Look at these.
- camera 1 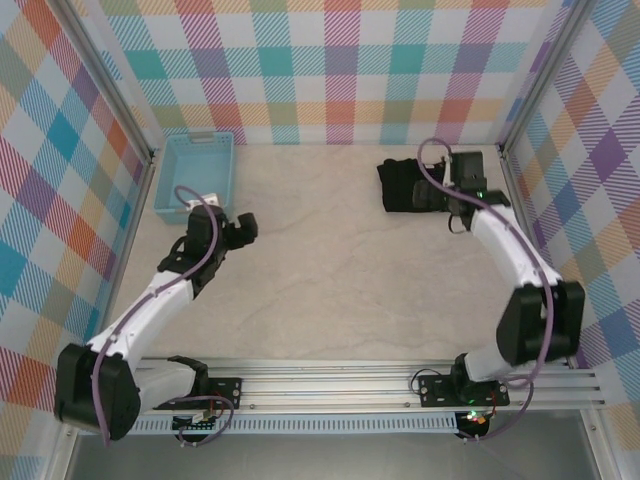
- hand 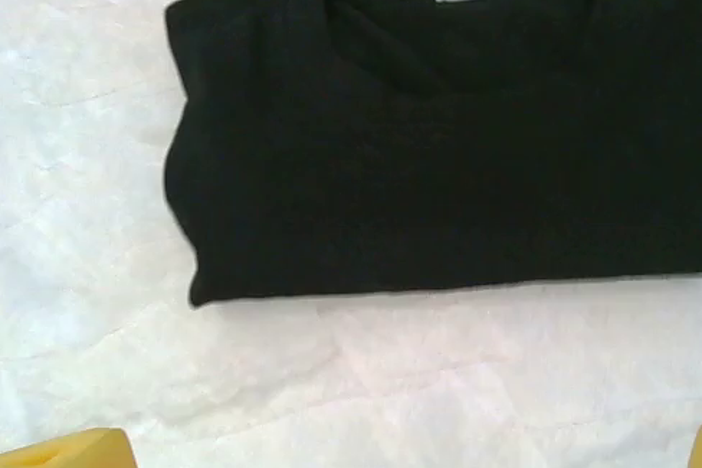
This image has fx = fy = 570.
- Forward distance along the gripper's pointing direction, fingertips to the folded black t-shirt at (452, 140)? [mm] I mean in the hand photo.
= 177
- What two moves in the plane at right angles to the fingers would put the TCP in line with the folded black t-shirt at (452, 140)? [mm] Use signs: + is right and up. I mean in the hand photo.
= [20, 2]
